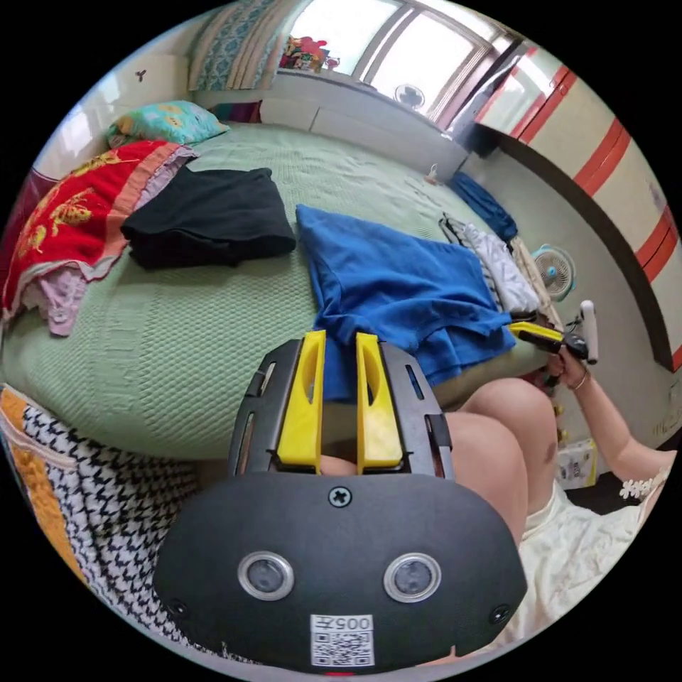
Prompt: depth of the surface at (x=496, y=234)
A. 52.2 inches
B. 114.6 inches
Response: A

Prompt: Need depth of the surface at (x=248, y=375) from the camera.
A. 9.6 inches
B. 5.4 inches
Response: A

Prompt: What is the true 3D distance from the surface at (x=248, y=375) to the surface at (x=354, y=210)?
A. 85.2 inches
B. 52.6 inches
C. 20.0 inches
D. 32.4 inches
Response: C

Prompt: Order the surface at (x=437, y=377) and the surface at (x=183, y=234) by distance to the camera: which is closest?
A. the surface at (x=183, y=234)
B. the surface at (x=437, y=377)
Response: A

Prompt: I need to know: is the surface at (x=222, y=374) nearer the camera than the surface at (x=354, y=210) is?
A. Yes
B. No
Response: A

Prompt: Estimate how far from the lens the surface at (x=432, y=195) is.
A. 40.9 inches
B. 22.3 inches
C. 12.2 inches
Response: A

